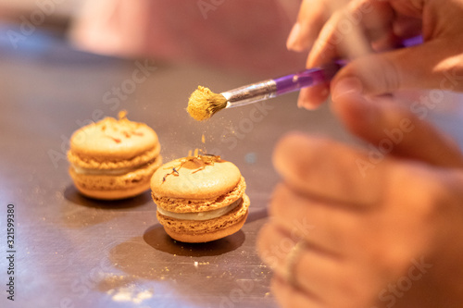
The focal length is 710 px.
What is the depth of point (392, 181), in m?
0.213
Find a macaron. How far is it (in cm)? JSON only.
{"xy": [200, 198], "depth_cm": 35.9}
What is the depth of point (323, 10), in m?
0.378
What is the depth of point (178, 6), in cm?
48.3
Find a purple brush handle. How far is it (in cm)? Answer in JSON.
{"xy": [322, 73], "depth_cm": 36.6}
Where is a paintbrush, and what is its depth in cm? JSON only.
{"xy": [266, 88], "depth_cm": 35.0}
